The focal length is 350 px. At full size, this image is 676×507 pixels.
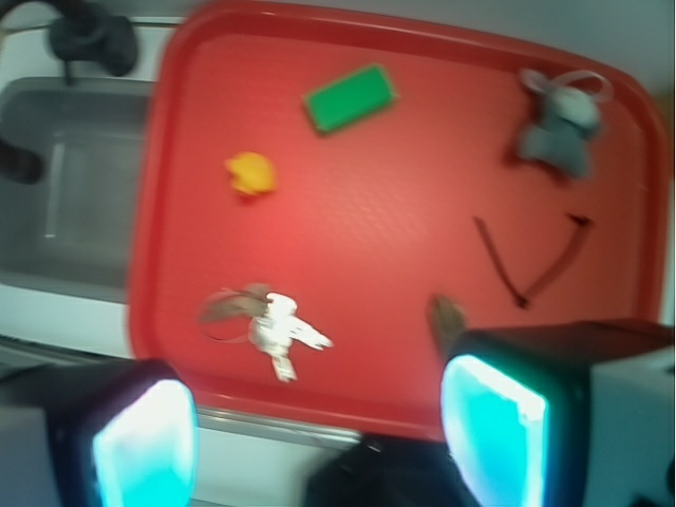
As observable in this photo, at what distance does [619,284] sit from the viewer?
252 mm

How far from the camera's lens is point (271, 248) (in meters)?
0.258

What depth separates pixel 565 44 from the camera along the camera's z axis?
236mm

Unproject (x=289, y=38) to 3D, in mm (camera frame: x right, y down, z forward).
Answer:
(-23, -165, 255)

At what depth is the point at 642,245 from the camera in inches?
9.85

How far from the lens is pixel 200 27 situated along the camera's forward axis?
0.243 meters

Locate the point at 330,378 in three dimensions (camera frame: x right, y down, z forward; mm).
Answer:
(7, 89, 258)

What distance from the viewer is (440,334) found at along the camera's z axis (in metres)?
0.254

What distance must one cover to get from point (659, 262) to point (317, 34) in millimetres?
313

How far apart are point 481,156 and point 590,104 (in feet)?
0.262

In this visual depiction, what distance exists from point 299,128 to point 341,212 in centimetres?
7.0

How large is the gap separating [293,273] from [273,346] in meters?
0.056

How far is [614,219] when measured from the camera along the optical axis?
0.251 metres

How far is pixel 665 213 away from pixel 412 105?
0.708 feet

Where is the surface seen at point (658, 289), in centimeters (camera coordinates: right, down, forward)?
(26.0, 2.4, 24.2)

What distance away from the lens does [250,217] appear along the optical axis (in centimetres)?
25.8

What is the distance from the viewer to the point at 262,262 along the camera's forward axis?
0.258 meters

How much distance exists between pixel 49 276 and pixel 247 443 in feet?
0.685
